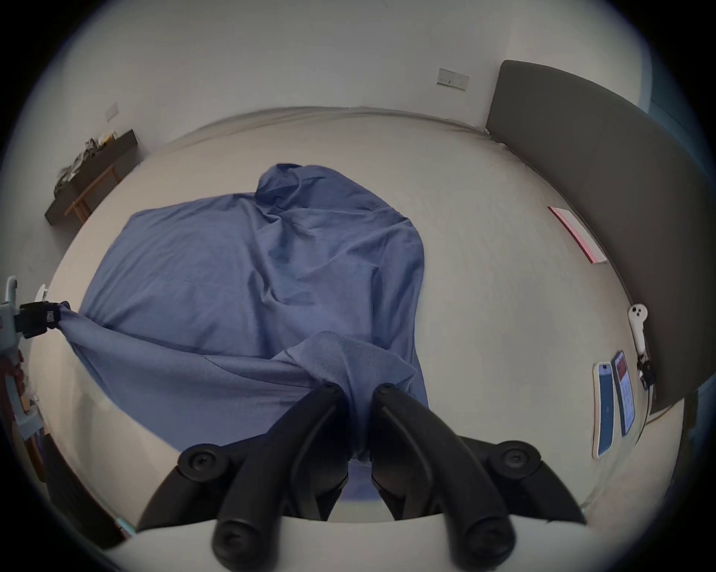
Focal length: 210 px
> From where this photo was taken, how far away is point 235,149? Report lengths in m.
About 0.491 m from the camera.
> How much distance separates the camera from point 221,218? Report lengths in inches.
It's 11.5 in away.
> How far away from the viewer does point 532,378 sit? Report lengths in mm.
It's roughly 175 mm from the lens.
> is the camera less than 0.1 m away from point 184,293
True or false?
false
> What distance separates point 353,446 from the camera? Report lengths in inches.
Estimated at 3.4 in.
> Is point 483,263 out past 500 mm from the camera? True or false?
false
